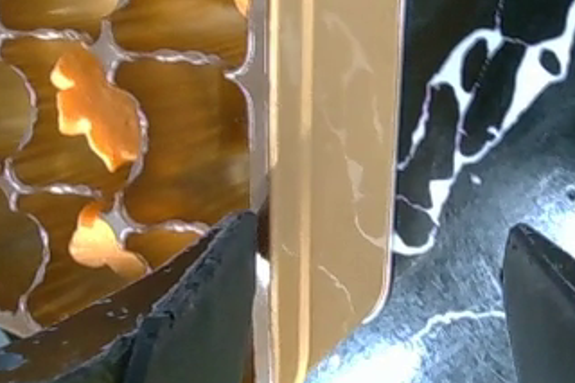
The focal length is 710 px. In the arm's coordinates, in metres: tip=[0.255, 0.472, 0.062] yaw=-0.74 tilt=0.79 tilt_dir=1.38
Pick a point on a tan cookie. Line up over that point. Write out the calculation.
Tan cookie: at (94, 110)
Spot straight below the gripper: (459, 180)
Gap right in the image ≈ -0.082 m
Gap up in the image ≈ 0.021 m
Image right, in the arm's axes = (cos(yaw), sin(yaw)) = (cos(-0.74), sin(-0.74)) = (0.738, -0.674)
Image up, in the arm's axes = (-sin(yaw), cos(yaw)) = (0.674, 0.738)
Move = gap right × image right + gap up × image up = -0.082 × (0.738, -0.674) + 0.021 × (0.674, 0.738) = (-0.046, 0.071) m
New position = tip + move = (0.255, 0.472) + (-0.046, 0.071) = (0.209, 0.543) m
Distance to move = √((-0.046)² + 0.071²) = 0.085 m
Lined up to begin with (within 0.02 m)? 0.085 ≥ 0.02, so no
